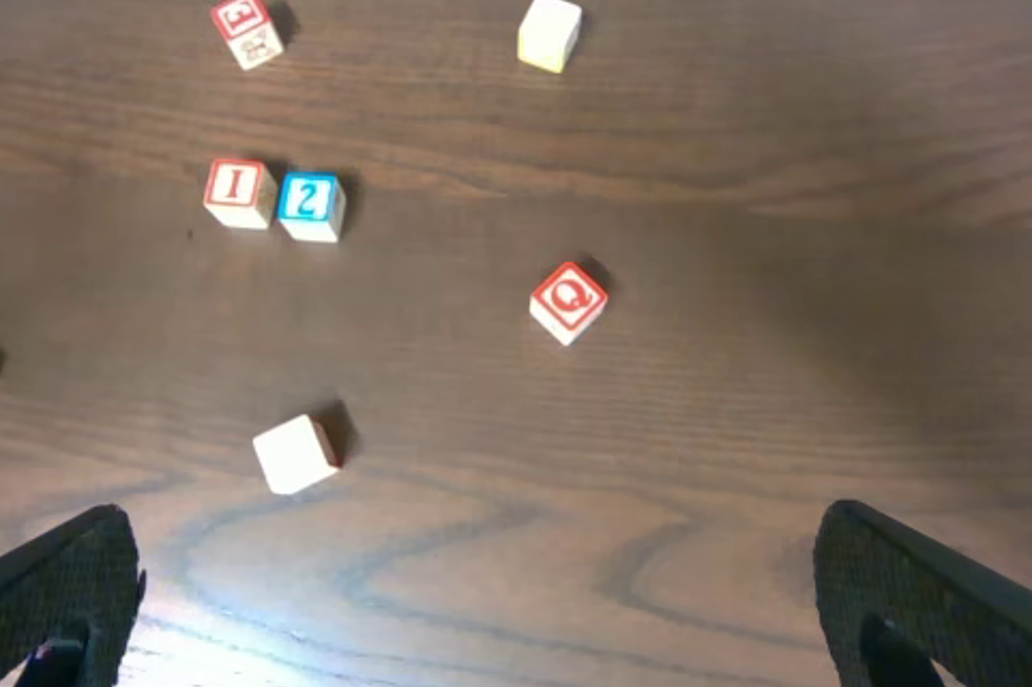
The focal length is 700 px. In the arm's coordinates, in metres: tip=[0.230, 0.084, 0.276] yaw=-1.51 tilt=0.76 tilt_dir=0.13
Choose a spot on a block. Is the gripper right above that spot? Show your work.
Block: pixel (569, 297)
Spot straight below the gripper: (503, 543)
Gap right in the image ≈ 0.037 m
Gap up in the image ≈ 0.126 m
Image right, in the arm's axes = (cos(yaw), sin(yaw)) = (cos(-1.51), sin(-1.51)) = (0.061, -0.998)
Image up, in the arm's axes = (-sin(yaw), cos(yaw)) = (0.998, 0.061)
Move = gap right × image right + gap up × image up = 0.037 × (0.061, -0.998) + 0.126 × (0.998, 0.061) = (0.128, -0.029) m
New position = tip + move = (0.230, 0.084) + (0.128, -0.029) = (0.358, 0.055) m
Length of the move = √(0.128² + (-0.029)²) = 0.131 m
Lined up (within 0.02 m)? 0.131 ≥ 0.02, so no
